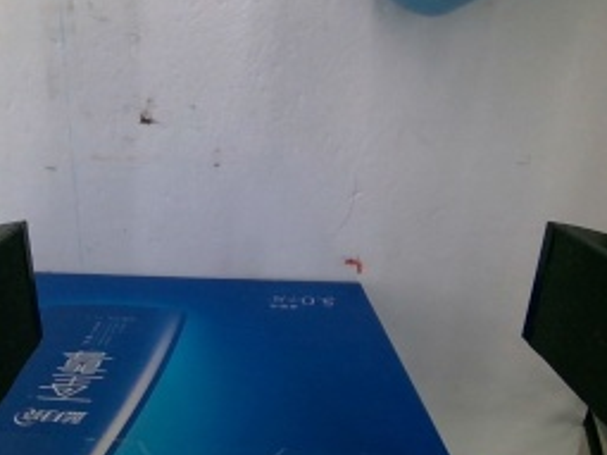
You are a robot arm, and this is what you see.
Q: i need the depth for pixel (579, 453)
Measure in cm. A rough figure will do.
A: about 34 cm
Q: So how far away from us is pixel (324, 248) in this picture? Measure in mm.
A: about 286 mm
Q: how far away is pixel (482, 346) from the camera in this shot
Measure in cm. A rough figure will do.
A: about 31 cm
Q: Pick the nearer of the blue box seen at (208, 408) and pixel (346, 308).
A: the blue box seen at (208, 408)
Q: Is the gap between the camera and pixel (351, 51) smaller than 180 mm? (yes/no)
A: no
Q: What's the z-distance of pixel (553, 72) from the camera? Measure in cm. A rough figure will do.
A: about 27 cm
